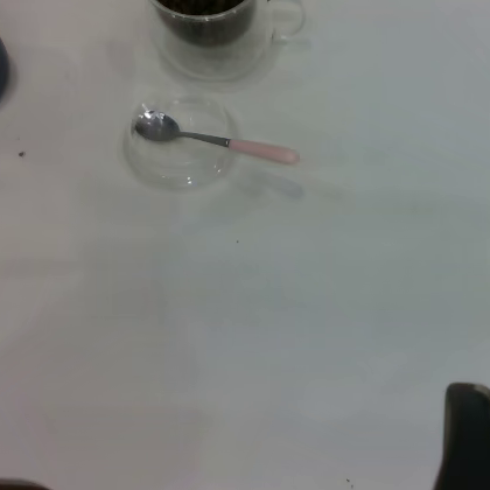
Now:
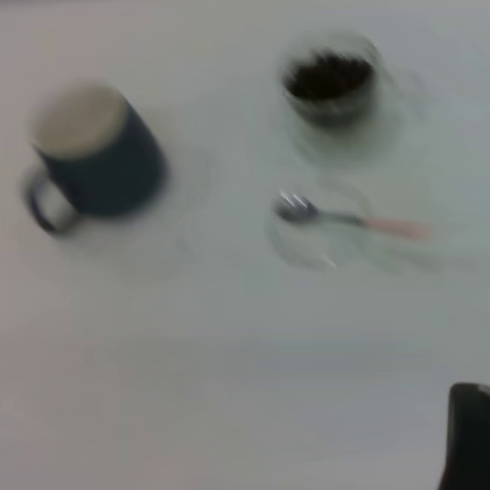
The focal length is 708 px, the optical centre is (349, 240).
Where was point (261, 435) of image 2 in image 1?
[104, 362]
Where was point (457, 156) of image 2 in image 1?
[332, 86]
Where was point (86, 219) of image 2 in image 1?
out of view
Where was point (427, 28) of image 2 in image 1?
out of view
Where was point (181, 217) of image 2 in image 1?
[24, 125]
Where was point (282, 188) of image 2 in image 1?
[142, 103]
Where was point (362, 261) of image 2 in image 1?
[225, 187]
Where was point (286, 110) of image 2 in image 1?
[153, 20]
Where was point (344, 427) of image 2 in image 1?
[195, 355]
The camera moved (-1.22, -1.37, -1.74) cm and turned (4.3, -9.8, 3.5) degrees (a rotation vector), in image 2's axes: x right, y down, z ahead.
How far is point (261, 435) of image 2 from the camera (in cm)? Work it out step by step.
Same point in image 1: (104, 362)
Lens distortion: small
With the camera's turn undone = (104, 362) rotated by (-4.3, 9.8, -3.5) degrees = (240, 422)
Disparity in x = 240 - 261 = -21 px
Pixels from centre = 240 - 349 = -109 px
Depth = (focal length * move right - pixels from centre * move ahead) / disparity = (708 * (-1.22) - (-109) * (-1.74)) / (-21) = (-863.76 - 189.66) / (-21) = -1053.42 / (-21) = 50.2 cm
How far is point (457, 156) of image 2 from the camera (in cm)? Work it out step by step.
Same point in image 1: (332, 86)
Lens distortion: small
With the camera's turn undone = (332, 86) rotated by (-4.3, 9.8, -3.5) degrees = (445, 137)
Disparity in y = 137 - 156 = -19 px
Pixels from centre = 137 - 240 = -103 px
Depth = (focal length * move down - pixels from centre * move ahead) / disparity = (708 * (-1.37) - (-103) * (-1.74)) / (-19) = (-969.96 - 179.22) / (-19) = -1149.18 / (-19) = 60.5 cm
